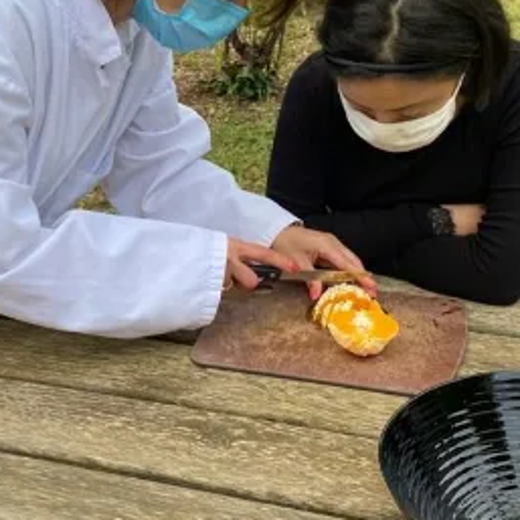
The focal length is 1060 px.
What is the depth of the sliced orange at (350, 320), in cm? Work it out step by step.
Endpoints: (324, 290), (384, 350)
Actual size ~ 12.5 cm
Size in the image = sqrt((384 - 324)**2 + (350 - 290)**2) = 85 px
Distance = focal length * actual size / size in the image = 1060 * 12.5 / 85 = 155.9 cm
